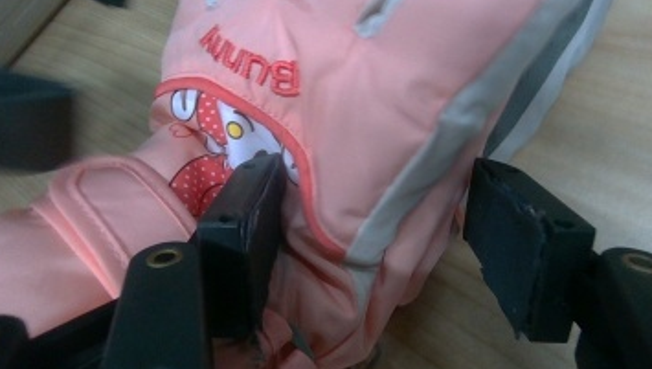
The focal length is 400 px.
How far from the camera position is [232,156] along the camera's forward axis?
92 millimetres

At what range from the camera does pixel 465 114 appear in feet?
0.231

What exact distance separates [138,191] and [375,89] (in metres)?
0.052

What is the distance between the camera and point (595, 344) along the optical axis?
0.065 m

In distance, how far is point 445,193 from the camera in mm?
86

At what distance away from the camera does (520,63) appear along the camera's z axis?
70 millimetres

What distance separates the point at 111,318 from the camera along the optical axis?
0.213 feet

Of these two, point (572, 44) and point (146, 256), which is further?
point (572, 44)

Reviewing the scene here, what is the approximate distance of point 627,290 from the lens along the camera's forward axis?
57 millimetres

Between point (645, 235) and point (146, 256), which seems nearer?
point (146, 256)

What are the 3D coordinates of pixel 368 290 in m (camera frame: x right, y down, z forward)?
(0.009, 0.022, 0.085)

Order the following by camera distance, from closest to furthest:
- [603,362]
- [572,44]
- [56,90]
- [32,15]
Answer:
1. [603,362]
2. [56,90]
3. [572,44]
4. [32,15]

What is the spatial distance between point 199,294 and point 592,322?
0.063 meters

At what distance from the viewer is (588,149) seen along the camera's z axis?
130mm

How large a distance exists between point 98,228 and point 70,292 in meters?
0.012

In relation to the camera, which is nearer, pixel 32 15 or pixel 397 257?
pixel 397 257

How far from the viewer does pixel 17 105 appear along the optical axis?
78mm

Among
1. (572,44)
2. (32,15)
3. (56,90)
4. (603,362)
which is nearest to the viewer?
(603,362)

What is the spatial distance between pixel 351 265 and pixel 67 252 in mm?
54

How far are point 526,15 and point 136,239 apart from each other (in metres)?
0.084

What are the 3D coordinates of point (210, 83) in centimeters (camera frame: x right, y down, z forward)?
(-2.6, -2.3, 9.1)

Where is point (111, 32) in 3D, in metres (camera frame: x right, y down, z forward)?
(-0.120, -0.085, 0.222)

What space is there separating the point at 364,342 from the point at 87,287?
5.7 centimetres
